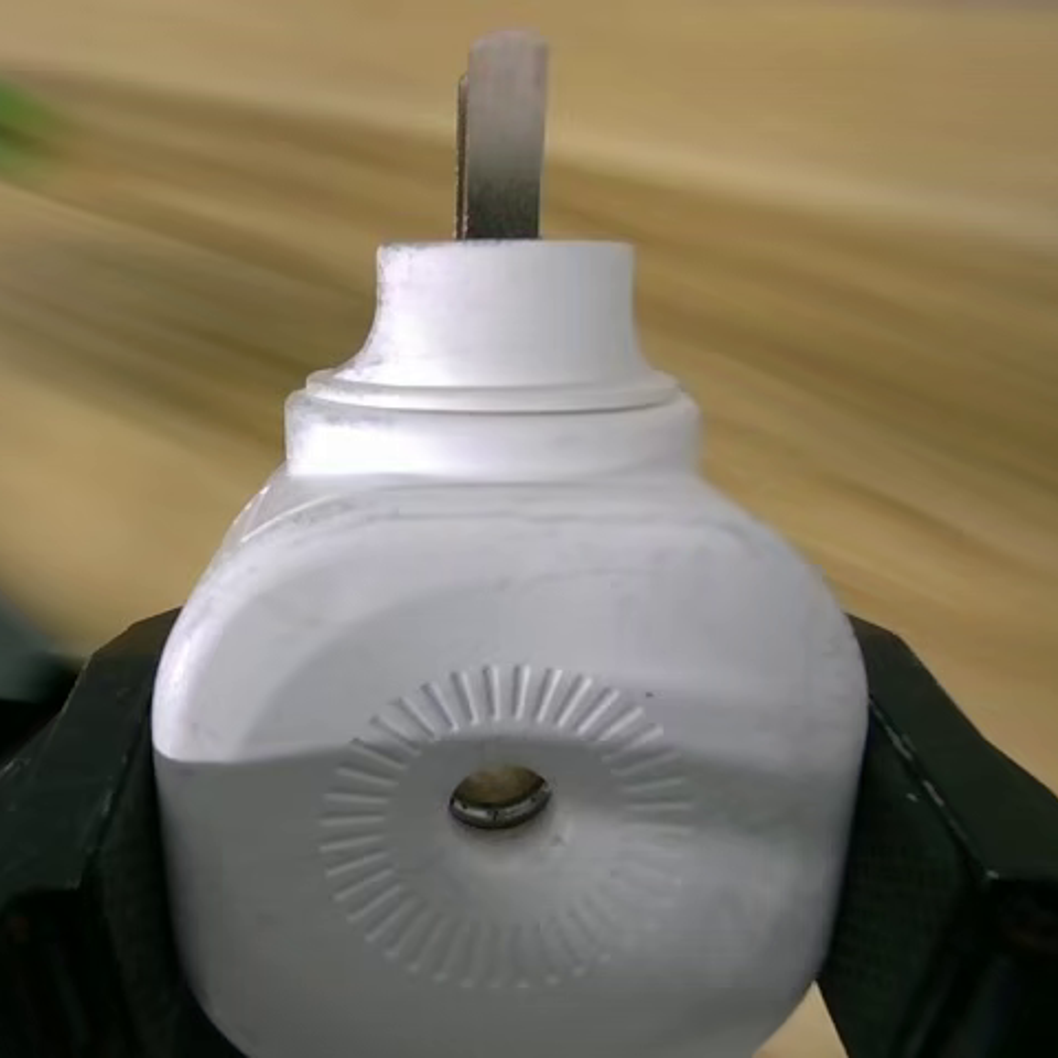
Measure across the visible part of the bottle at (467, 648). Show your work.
Physical size ≈ 5.5 cm
Opposite edges: (166, 648), (856, 648)
Size in the image = 856 - 166 = 690 px
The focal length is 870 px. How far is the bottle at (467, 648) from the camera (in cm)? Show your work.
Depth = focal length × physical size / size in the image = 870 × 5.5 / 690 = 6.9 cm
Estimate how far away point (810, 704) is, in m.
0.065
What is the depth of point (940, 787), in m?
0.062
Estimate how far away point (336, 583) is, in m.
0.063
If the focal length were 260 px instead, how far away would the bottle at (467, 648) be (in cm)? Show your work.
Depth = focal length × physical size / size in the image = 260 × 5.5 / 690 = 2.1 cm
